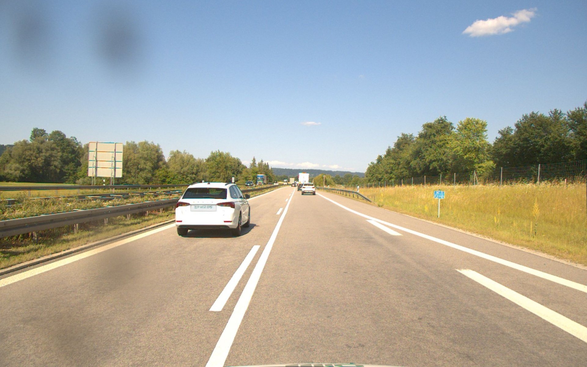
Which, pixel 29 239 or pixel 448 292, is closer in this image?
pixel 448 292

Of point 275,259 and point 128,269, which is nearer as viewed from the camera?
point 128,269

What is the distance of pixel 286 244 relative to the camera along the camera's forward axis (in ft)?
40.2

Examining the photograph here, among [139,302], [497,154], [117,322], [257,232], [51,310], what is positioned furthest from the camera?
[497,154]

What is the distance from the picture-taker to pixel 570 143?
2247 inches

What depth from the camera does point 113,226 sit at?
593 inches

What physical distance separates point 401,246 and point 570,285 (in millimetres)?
4758

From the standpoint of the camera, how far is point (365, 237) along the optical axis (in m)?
14.0

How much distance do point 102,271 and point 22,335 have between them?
3.58 meters

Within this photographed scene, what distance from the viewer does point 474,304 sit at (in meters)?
6.32

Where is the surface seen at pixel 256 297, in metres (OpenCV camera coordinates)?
(-0.57, 1.51, 6.71)

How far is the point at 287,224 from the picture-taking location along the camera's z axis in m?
17.9

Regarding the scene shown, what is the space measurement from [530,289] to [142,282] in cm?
583

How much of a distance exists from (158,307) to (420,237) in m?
9.64

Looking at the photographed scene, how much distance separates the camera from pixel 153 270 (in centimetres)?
849

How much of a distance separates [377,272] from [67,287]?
4.88 m

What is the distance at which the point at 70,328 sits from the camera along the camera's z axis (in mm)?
5237

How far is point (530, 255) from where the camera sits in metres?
11.0

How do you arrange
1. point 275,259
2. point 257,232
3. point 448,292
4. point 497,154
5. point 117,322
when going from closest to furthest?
point 117,322, point 448,292, point 275,259, point 257,232, point 497,154

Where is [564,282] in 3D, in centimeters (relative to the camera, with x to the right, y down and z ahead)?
(438, 160, 811)

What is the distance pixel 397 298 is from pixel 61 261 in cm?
643

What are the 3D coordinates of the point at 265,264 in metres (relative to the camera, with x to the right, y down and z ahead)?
(-0.62, 1.50, 9.27)

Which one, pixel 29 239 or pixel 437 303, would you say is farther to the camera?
pixel 29 239
